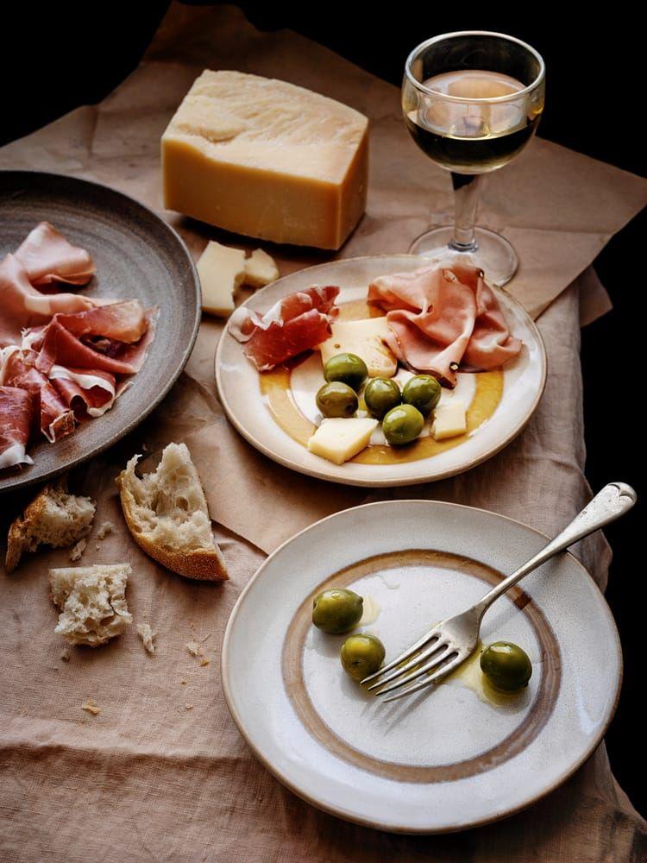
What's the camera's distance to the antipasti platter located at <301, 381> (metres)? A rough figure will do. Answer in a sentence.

From where the picture was taken, the antipasti platter located at <301, 381> is about 0.87 metres away.

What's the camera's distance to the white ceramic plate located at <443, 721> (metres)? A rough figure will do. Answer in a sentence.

From where the picture was taken, the white ceramic plate located at <443, 721> is about 0.70 metres away.

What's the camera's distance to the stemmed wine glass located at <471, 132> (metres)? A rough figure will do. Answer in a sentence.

From where the picture was taken, the stemmed wine glass located at <471, 132> is about 0.87 metres away.

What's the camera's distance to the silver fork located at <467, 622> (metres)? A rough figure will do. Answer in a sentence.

From where the picture was taken, the silver fork located at <467, 622> is about 0.72 metres away.

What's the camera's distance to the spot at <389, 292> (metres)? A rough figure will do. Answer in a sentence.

From where the picture was taken, the spot at <389, 292> is about 0.90 metres away.

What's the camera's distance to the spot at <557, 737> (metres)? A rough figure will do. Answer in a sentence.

From where the picture was taken, the spot at <557, 737> is about 0.69 metres away.

